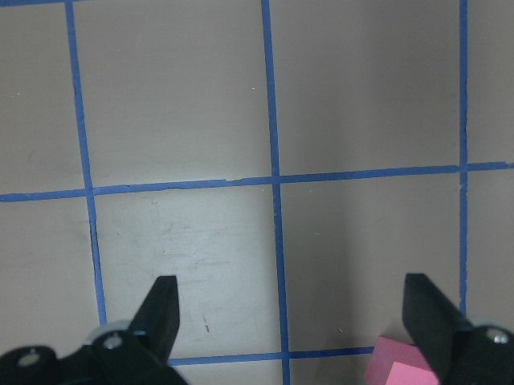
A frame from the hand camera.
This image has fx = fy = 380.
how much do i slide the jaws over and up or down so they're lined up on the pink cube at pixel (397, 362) right by 0.139 m / down by 0.217 m
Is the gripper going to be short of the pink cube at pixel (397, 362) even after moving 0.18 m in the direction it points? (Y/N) Y
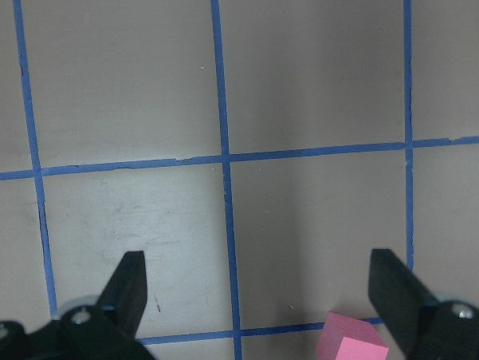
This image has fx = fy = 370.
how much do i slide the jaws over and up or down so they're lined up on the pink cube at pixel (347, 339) right by 0.121 m / down by 0.221 m
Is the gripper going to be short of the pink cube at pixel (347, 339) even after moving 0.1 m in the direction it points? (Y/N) Y
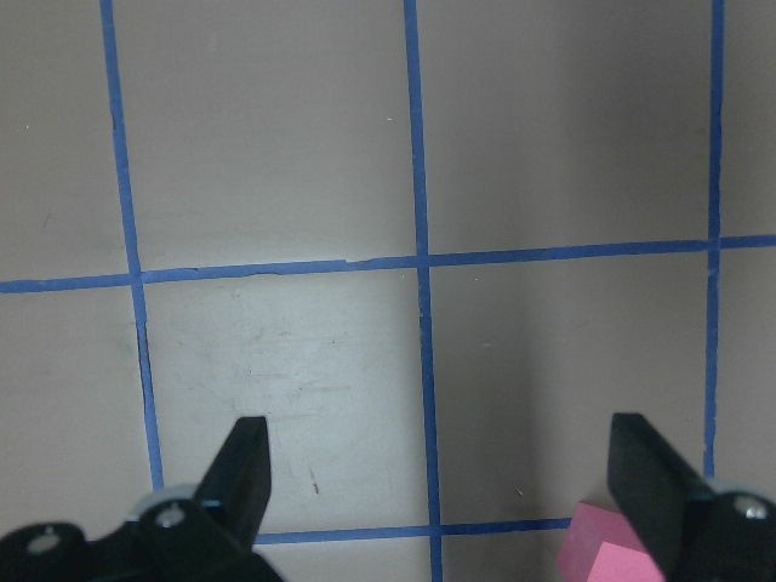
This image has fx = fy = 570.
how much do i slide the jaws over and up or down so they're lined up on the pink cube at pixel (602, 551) right by 0.138 m / down by 0.214 m
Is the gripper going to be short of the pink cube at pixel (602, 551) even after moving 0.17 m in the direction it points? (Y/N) Y
